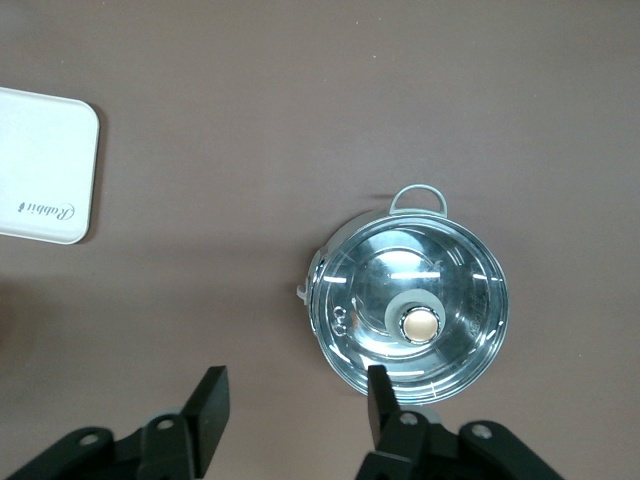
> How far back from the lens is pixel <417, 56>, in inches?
22.5 in.
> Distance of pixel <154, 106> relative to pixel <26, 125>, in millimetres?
197 mm.
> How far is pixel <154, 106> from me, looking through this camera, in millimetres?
585 mm.
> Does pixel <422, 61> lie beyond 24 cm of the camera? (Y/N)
Y.
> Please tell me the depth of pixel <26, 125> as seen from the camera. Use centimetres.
58.3 cm.
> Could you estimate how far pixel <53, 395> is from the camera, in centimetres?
63.5 cm.
